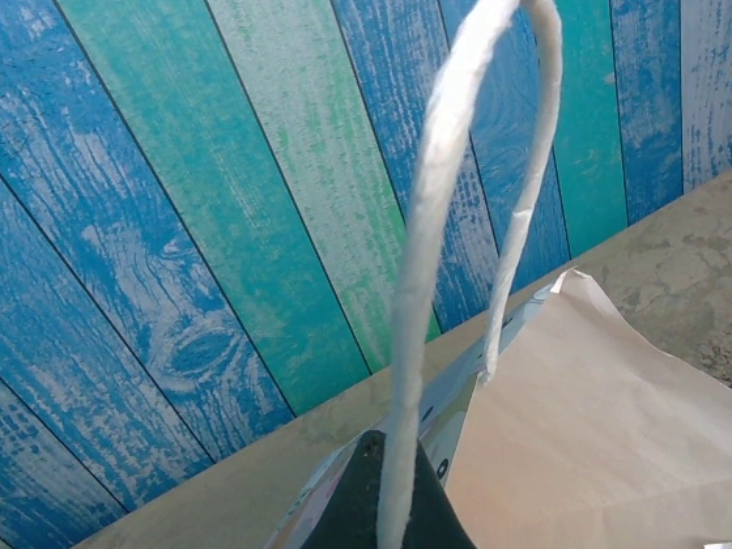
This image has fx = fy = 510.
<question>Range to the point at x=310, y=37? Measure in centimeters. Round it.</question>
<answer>Roughly 43 cm.</answer>
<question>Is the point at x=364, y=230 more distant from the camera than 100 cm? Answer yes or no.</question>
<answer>No.</answer>
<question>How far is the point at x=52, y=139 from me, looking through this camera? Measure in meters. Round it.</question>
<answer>Roughly 0.39 m.</answer>
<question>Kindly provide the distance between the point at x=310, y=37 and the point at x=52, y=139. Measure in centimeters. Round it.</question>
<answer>Roughly 21 cm.</answer>
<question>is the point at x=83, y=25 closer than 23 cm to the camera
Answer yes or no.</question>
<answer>No.</answer>
